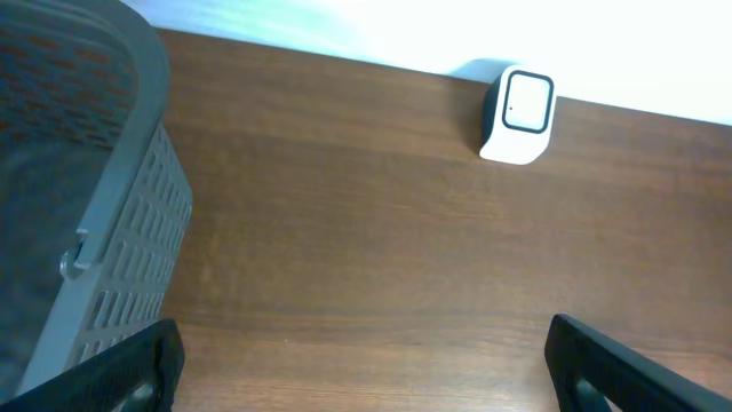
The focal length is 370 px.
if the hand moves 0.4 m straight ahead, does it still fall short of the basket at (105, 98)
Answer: No
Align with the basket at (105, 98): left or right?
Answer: left
